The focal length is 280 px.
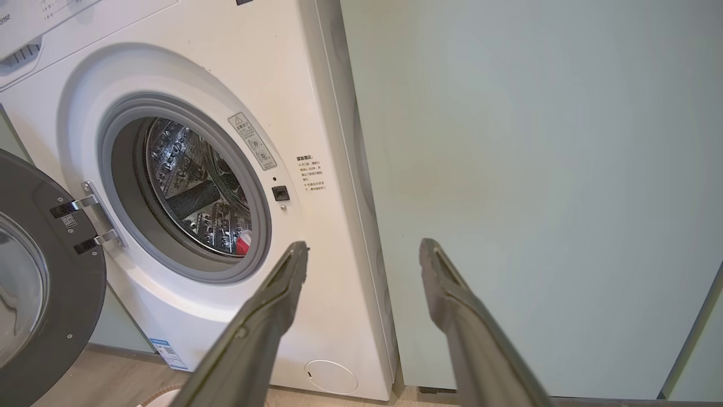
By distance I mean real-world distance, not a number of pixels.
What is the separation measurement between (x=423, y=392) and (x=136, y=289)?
646 millimetres

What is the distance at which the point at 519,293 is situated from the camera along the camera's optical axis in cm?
37.8

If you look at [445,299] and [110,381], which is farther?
[110,381]

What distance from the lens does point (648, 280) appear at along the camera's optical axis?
0.333 meters

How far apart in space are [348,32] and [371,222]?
0.785 ft

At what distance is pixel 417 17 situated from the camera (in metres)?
0.267

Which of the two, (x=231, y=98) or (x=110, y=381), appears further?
(x=110, y=381)

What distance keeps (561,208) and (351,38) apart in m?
0.304

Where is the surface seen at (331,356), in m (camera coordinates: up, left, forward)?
(-0.285, 0.053, 0.520)

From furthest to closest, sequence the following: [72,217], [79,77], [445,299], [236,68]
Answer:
[72,217] → [79,77] → [236,68] → [445,299]

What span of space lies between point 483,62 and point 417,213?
0.184 metres

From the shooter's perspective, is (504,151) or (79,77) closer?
(504,151)

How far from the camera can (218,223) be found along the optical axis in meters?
0.689

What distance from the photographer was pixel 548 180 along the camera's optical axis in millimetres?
308

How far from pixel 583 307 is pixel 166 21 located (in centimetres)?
64.6

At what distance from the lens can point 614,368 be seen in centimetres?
40.3

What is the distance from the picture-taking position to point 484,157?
1.021 ft

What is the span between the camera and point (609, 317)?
1.203 ft

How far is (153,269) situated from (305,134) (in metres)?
0.480

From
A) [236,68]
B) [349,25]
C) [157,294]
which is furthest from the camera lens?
[157,294]

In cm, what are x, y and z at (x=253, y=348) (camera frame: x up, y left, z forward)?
(-3.4, 2.5, 6.5)

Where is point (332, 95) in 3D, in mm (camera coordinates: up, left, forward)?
(128, 32, 321)

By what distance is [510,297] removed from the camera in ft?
1.258
